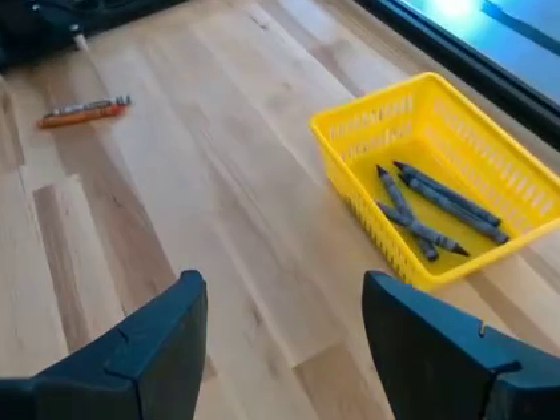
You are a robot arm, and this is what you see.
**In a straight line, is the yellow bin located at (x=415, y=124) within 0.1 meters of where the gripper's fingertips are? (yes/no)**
no

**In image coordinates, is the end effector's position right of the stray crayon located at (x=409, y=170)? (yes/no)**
no

